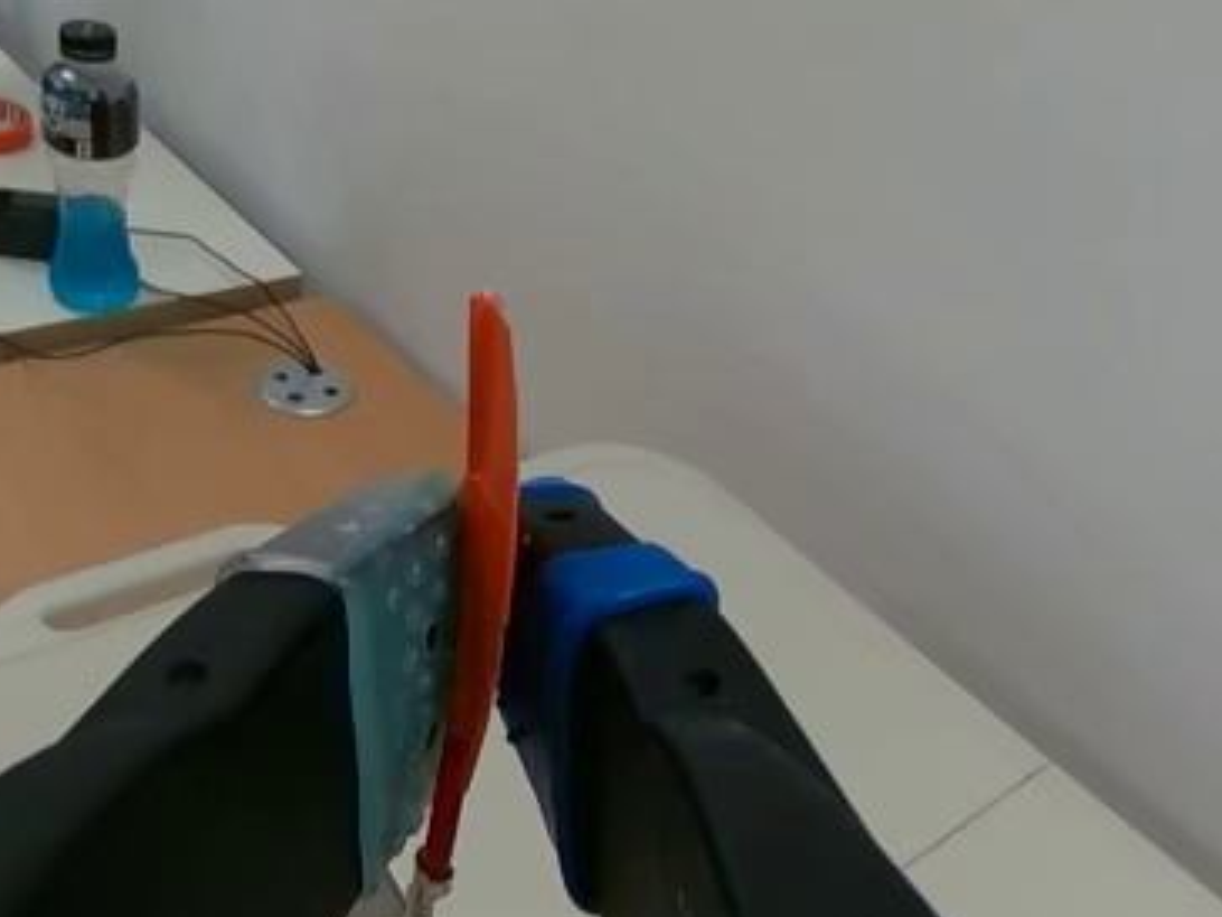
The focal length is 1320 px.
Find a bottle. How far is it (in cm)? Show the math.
Pixel: (88, 95)
Endpoints: (90, 21), (90, 314)
Span in pixels = 314 − 21 = 293 px
Physical span ≈ 23.0 cm
Depth = focal length × physical span ÷ span in pixels = 1320 × 23.0 ÷ 293 = 103.6 cm
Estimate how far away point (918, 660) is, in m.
0.612
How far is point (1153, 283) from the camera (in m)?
0.628
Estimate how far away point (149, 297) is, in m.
1.090
